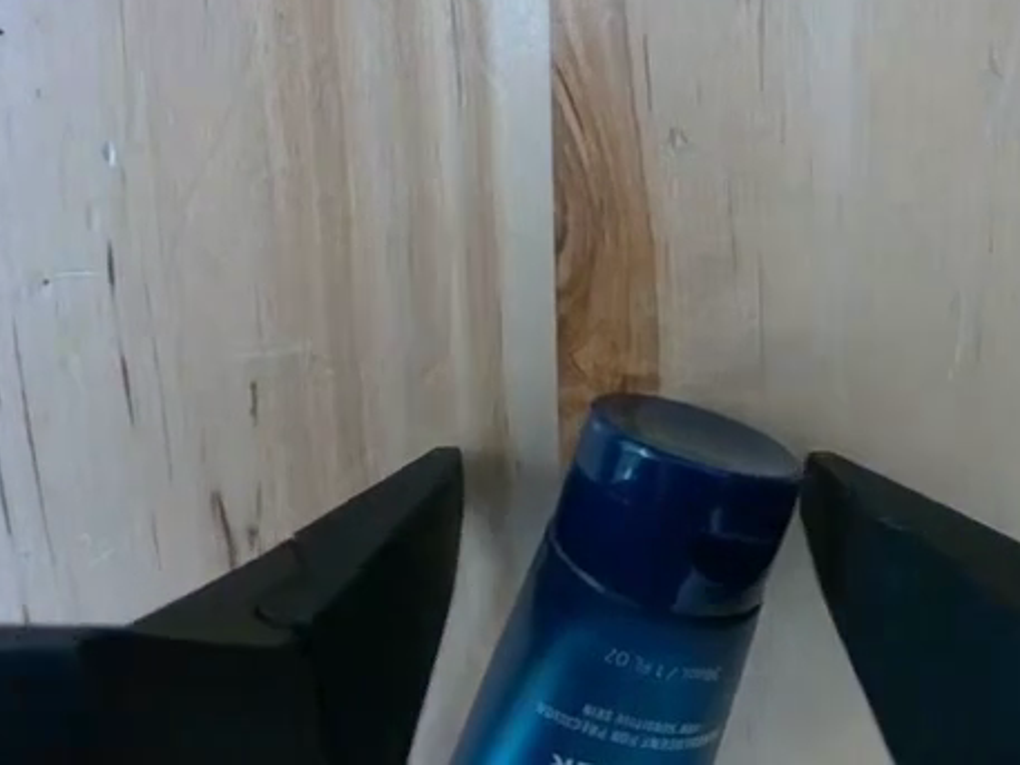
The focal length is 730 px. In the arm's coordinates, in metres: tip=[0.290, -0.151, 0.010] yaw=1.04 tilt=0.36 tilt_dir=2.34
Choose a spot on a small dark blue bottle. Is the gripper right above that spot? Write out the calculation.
Small dark blue bottle: pixel (619, 656)
Going straight down, the gripper lands at: (634, 496)
Gap right in the image: about -0.005 m
Gap up in the image: about -0.017 m
Image right, in the arm's axes = (cos(yaw), sin(yaw)) = (cos(1.04), sin(1.04)) = (0.506, 0.862)
Image up, in the arm's axes = (-sin(yaw), cos(yaw)) = (-0.862, 0.506)
Move = gap right * image right + gap up * image up = -0.005 * (0.506, 0.862) + (-0.017) * (-0.862, 0.506) = (0.012, -0.013) m
Goal = tip + move = (0.290, -0.151) + (0.012, -0.013) = (0.302, -0.164) m
Distance to move = sqrt(0.012^2 + (-0.013)^2) = 0.018 m
Lined up (within 0.02 m)? 0.018 < 0.02, so yes
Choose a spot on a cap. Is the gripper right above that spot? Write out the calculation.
Cap: pixel (684, 482)
Going straight down, the gripper lands at: (634, 496)
Gap right in the image: about 0.001 m
Gap up in the image: about 0.005 m
Image right, in the arm's axes = (cos(yaw), sin(yaw)) = (cos(1.04), sin(1.04)) = (0.506, 0.862)
Image up, in the arm's axes = (-sin(yaw), cos(yaw)) = (-0.862, 0.506)
Move = gap right * image right + gap up * image up = 0.001 * (0.506, 0.862) + 0.005 * (-0.862, 0.506) = (-0.004, 0.003) m
Goal = tip + move = (0.290, -0.151) + (-0.004, 0.003) = (0.286, -0.148) m
Distance to move = sqrt((-0.004)^2 + 0.003^2) = 0.005 m
Lined up (within 0.02 m)? 0.005 < 0.02, so yes
